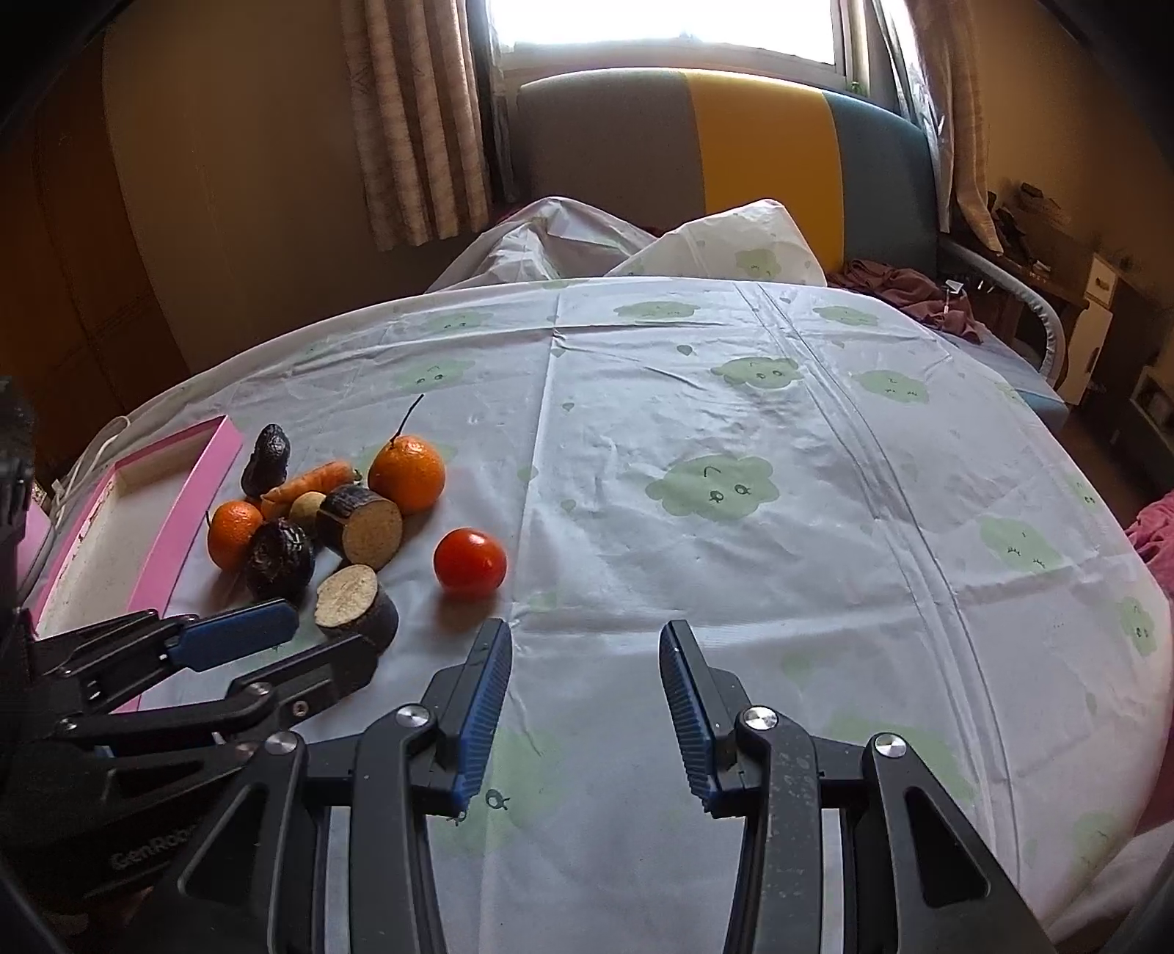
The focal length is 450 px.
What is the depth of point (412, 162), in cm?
73.4
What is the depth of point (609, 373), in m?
0.292
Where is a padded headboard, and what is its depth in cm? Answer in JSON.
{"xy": [734, 147], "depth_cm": 72.5}
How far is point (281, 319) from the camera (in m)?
1.146
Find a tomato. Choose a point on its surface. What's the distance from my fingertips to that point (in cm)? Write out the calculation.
Where the fingertips would meet: at (587, 636), depth: about 12.9 cm
Tomato: at (470, 562), depth: about 16.9 cm
Ahead = object depth - fingertip depth = 16.9 - 12.9 = 4.0 cm
Right of the fingertips: about -4.5 cm
Down from the fingertips: about -1.7 cm
Straight-line distance = sqrt(ahead^2 + right^2 + down^2) = sqrt(4.0^2 + (-4.5)^2 + (-1.7)^2) = 6.3 cm
